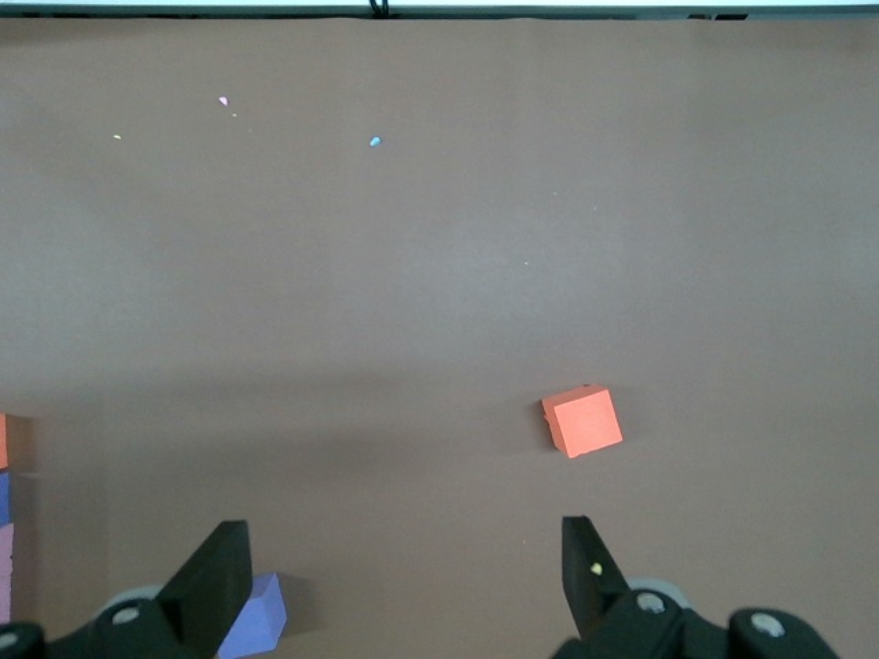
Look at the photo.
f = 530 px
In the direction the fingers point, how far is the orange block at column 581, row 415 ahead of the jaws, in cm?

39.2 centimeters

How far sideways must you move the gripper to be aligned with the orange block at column 581, row 415, in cm?

Right: 16.2 centimeters

